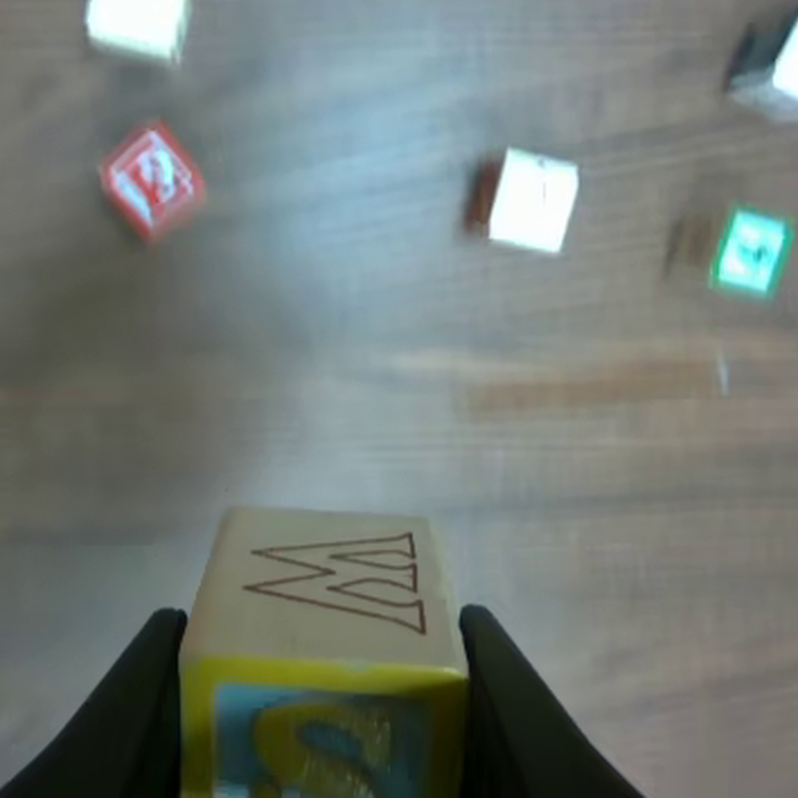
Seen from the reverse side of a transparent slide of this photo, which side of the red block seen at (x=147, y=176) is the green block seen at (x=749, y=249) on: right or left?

left

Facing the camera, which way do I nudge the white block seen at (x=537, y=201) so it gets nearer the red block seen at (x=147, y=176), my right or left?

right

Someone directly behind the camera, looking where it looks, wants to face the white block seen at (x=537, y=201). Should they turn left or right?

right

